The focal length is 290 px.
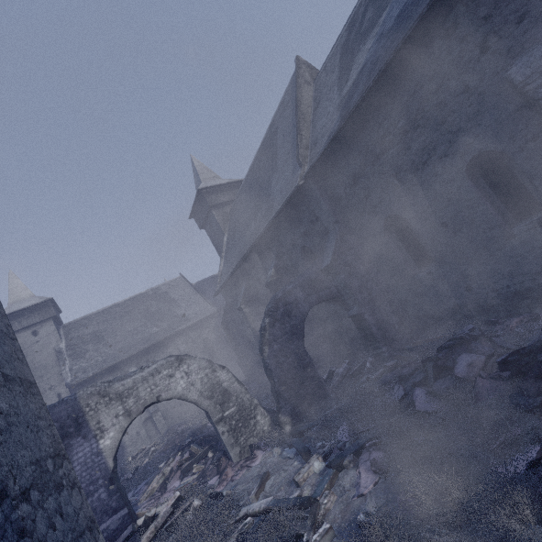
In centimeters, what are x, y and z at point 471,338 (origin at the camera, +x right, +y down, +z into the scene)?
(455, 153, 664)

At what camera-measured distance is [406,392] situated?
21.3 feet

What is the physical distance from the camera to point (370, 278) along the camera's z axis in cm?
1041

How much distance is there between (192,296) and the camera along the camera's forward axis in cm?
3146

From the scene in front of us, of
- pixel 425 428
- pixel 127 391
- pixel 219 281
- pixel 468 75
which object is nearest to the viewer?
pixel 425 428

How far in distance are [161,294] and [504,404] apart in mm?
31242

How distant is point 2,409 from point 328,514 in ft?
16.1

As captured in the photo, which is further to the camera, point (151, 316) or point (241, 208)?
point (151, 316)

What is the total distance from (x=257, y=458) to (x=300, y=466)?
2191 millimetres

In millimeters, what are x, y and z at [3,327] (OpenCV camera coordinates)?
(-3351, 709, 3691)

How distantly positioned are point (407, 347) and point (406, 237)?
3438 mm

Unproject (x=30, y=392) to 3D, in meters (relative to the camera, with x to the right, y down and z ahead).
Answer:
(-2.90, 1.46, 3.57)

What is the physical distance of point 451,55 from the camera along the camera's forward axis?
668 centimetres

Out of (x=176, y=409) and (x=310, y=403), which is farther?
(x=176, y=409)

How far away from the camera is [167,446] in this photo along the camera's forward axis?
15.7 metres

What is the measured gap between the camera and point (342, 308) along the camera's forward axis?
12.2m

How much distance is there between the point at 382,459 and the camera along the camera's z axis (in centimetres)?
521

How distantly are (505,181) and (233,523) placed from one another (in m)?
9.70

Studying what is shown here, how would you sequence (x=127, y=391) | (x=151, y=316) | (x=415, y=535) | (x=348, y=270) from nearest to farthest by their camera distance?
1. (x=415, y=535)
2. (x=127, y=391)
3. (x=348, y=270)
4. (x=151, y=316)

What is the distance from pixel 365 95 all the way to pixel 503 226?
496cm

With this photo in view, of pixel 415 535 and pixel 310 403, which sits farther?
pixel 310 403

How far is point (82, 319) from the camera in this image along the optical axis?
28642 mm

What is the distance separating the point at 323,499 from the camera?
5.15 m
